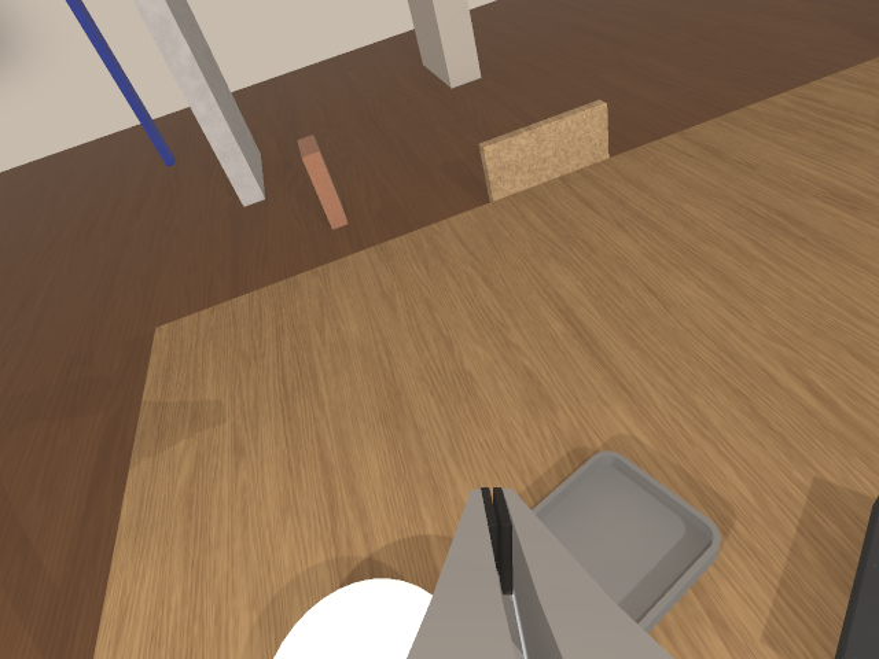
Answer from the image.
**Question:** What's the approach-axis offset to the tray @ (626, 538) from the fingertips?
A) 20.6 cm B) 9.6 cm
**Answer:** A)

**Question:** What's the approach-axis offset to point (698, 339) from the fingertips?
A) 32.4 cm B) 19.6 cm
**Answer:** A)

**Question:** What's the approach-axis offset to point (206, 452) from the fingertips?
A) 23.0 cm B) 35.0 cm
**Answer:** B)

